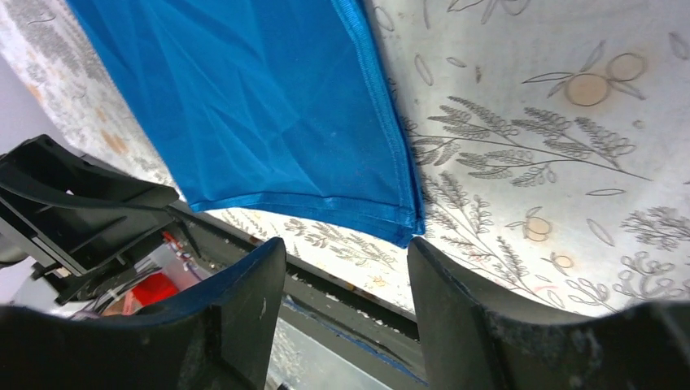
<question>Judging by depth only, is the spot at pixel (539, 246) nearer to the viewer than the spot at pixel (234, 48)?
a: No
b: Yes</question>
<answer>b</answer>
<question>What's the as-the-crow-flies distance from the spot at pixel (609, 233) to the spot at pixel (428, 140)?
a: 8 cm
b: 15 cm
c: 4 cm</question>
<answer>a</answer>
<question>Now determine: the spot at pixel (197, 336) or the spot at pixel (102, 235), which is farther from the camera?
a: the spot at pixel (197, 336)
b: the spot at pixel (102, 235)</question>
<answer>b</answer>
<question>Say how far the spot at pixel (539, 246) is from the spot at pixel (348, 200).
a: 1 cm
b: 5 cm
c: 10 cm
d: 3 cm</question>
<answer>c</answer>
